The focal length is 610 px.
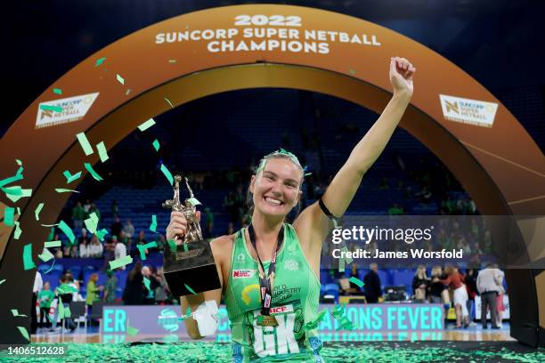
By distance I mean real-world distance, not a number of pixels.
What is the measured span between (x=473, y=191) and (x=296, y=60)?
3135 millimetres

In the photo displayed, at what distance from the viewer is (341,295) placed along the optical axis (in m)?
15.4

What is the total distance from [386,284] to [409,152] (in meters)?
11.6

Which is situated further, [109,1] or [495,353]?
[109,1]

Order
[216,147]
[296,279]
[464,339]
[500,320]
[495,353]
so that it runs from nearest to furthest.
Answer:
[296,279] < [495,353] < [464,339] < [500,320] < [216,147]

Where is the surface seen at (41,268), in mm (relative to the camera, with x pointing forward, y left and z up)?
(16281, 6158, -2314)

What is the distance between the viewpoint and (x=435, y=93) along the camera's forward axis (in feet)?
26.8

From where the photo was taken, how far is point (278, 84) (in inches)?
336

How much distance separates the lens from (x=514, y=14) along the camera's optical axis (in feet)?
95.5

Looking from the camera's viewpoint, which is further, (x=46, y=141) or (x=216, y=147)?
(x=216, y=147)

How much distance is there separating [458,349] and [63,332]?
9366mm

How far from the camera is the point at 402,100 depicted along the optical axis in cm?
299

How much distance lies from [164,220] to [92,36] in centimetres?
1012

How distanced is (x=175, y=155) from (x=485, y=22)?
1618 centimetres

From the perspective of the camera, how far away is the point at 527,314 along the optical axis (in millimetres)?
8297

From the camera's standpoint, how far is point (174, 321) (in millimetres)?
10180

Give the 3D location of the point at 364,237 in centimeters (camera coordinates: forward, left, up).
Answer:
(1000, -151, -91)

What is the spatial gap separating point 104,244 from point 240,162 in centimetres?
955

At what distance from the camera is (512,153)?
827 cm

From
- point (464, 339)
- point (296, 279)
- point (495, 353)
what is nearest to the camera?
point (296, 279)

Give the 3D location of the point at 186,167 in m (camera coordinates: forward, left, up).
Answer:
(26.20, 3.69, 0.59)

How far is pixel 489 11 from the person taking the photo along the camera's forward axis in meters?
29.7

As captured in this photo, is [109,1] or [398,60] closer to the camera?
[398,60]
